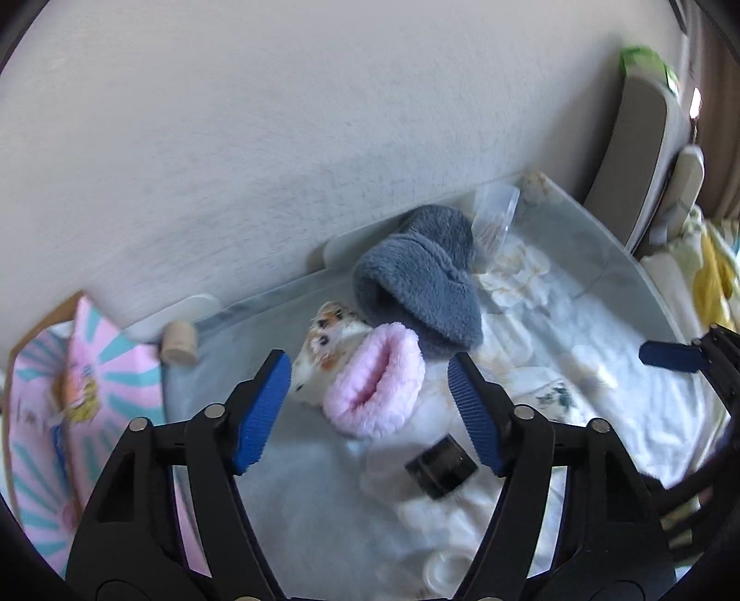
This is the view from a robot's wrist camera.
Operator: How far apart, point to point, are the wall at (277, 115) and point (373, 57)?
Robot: 3.5in
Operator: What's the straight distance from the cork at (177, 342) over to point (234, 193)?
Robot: 6.1in
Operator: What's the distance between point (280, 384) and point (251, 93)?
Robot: 7.5in
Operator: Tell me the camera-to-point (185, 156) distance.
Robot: 6.1in
